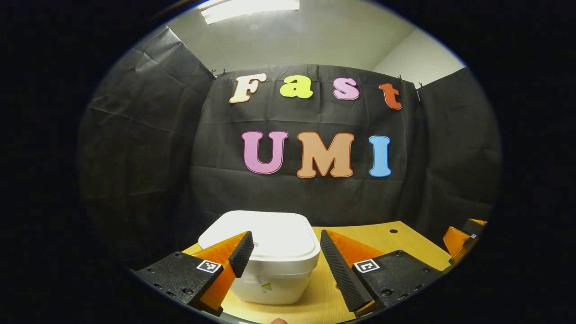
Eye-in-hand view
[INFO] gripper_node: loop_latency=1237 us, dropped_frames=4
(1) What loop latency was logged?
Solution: 1237 us
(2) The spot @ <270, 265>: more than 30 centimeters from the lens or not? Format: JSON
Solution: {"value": false}
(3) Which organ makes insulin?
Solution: The pancreas
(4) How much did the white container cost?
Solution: Can't tell from the photo.
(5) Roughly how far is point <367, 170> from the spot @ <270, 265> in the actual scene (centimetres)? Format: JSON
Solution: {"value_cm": 80.0}
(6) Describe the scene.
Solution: A fisheye view shows a gripper with black and orange jaws in front of a white lidded container on a wooden table. Behind it, colourful letters are fixed to black sheeting hung around the workspace. A bright light is visible on the ceiling above.
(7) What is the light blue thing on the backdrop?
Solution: A letter I
